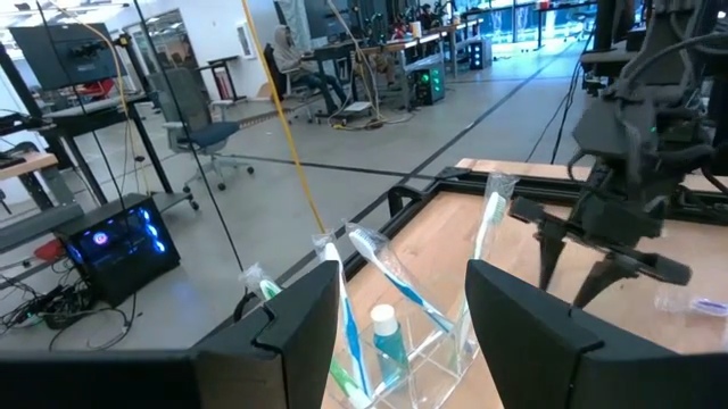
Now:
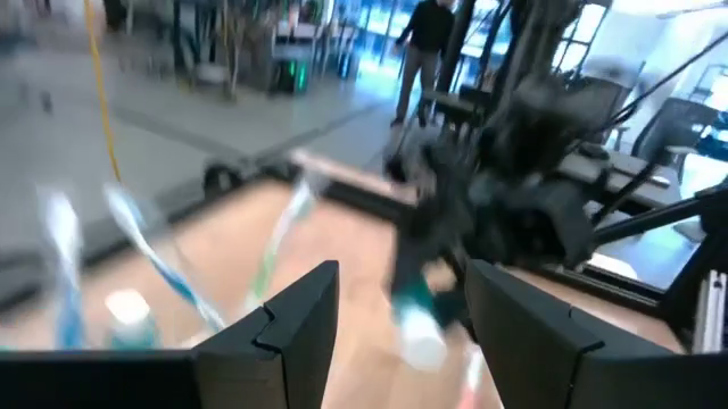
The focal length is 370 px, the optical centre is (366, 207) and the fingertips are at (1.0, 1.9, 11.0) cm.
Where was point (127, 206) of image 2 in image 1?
[360, 234]
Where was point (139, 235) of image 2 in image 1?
[373, 256]
